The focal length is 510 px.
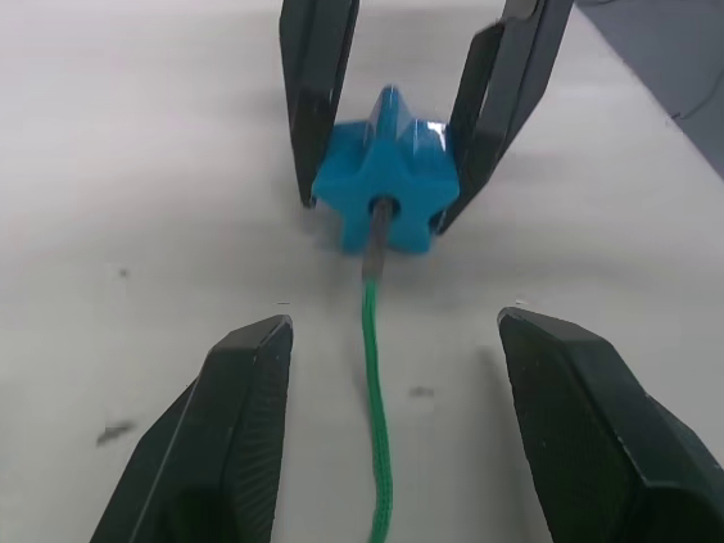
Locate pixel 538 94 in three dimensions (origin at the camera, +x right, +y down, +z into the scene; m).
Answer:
(0.040, -0.040, 0.116)

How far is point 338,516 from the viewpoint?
0.087 meters

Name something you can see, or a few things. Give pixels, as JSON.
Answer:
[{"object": "lace", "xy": [375, 424]}]

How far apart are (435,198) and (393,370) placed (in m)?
0.039

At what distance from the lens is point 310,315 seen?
0.116 m

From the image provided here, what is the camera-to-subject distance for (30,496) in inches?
3.52

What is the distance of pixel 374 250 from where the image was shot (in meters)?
0.119

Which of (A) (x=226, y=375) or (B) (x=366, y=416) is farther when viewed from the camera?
(B) (x=366, y=416)

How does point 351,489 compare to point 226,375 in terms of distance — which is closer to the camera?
point 226,375

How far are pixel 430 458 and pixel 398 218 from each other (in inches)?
2.14

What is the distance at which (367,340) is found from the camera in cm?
11.0

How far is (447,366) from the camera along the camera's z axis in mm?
108

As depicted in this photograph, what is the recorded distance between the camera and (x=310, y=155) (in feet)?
0.392

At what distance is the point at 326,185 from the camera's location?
11.6 centimetres

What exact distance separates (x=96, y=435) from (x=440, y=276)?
8.2 cm

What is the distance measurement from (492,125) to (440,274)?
36 mm

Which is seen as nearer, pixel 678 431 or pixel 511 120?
pixel 678 431

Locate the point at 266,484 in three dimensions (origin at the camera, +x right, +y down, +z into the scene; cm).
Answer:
(-1.4, 3.1, 7.2)
